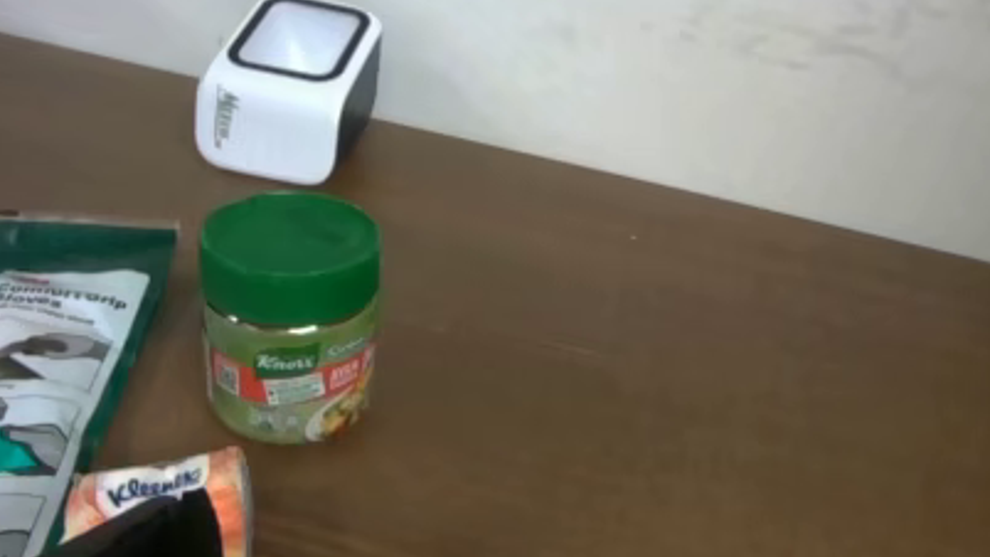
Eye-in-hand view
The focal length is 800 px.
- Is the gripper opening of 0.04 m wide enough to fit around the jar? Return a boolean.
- False
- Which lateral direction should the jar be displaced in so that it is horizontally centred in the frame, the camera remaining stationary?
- Right
